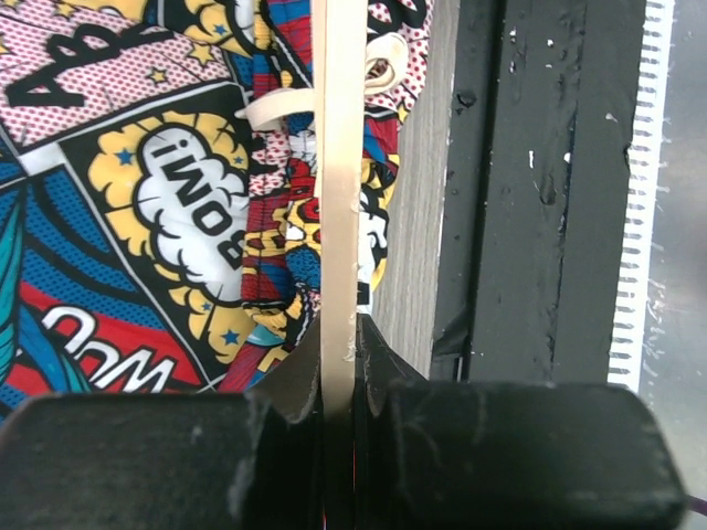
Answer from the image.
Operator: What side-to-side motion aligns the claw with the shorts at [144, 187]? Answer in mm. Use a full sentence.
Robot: The side offset from the fingertips to the shorts at [144, 187] works out to 129 mm to the left.
